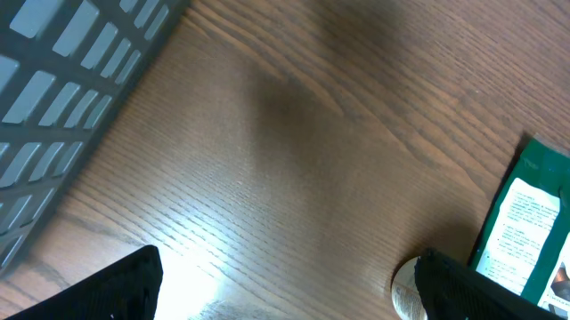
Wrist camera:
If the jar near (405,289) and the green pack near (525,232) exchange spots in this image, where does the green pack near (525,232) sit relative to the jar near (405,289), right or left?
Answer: left
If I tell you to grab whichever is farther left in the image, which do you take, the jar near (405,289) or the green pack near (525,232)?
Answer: the jar
